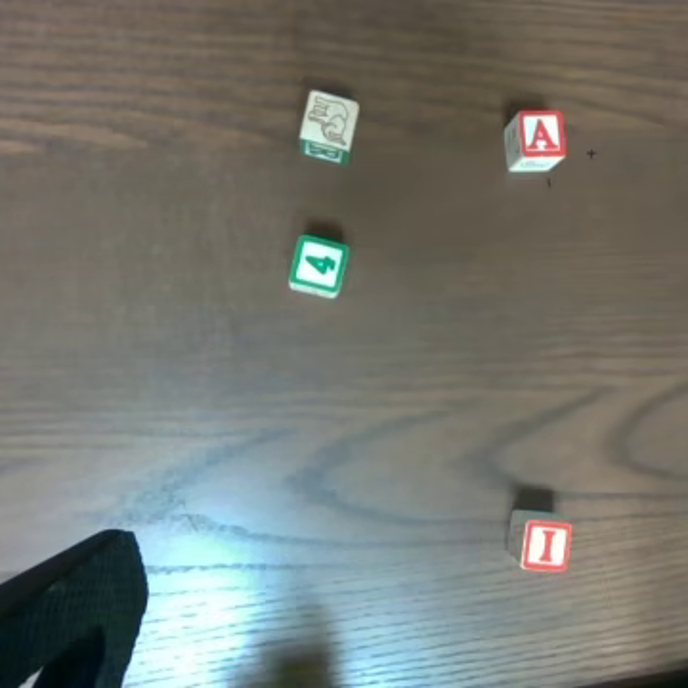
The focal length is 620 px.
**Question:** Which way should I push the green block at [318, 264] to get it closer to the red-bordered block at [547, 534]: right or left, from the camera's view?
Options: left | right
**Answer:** right

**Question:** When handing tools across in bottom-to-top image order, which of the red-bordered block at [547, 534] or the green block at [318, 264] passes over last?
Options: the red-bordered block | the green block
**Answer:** the green block

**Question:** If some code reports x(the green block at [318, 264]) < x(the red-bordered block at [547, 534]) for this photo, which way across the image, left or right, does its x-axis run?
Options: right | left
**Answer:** right

